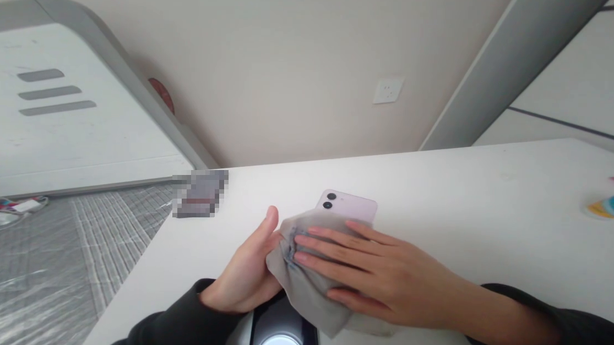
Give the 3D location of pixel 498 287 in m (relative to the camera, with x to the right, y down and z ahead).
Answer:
(0.180, 0.144, 0.165)

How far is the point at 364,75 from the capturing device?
0.672 metres

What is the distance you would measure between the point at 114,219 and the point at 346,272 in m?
0.800

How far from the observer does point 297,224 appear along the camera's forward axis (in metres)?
0.197

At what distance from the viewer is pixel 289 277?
17.2 centimetres

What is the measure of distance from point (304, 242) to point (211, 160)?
725 mm

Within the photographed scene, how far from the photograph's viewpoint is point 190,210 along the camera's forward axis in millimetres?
336

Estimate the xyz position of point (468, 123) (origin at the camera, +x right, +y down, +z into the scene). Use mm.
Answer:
(578, -227, 701)

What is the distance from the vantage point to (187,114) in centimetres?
63.3

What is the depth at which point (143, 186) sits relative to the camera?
0.681 metres

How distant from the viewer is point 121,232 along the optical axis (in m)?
0.488

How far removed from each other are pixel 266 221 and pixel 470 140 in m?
0.873

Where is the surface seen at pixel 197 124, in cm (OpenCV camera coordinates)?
(-42.2, -24.1, 66.6)

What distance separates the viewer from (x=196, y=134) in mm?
684

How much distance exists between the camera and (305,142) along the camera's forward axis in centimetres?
81.3
